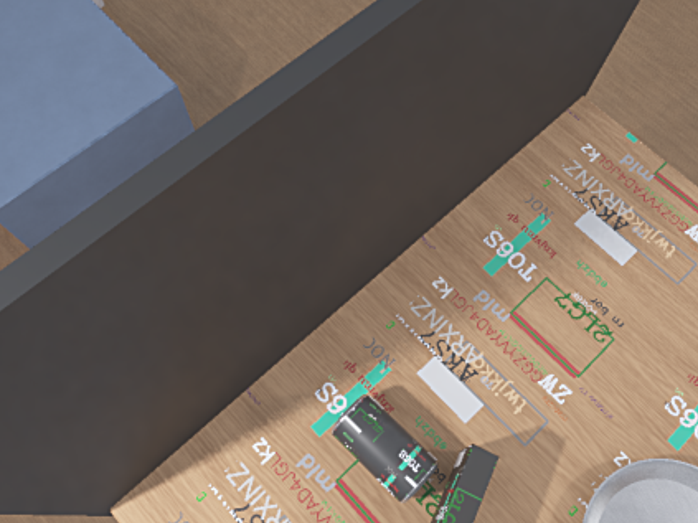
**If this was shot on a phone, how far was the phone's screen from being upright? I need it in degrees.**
68°.

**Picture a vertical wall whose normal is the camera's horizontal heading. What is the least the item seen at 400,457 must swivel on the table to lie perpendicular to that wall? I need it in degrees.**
47°.

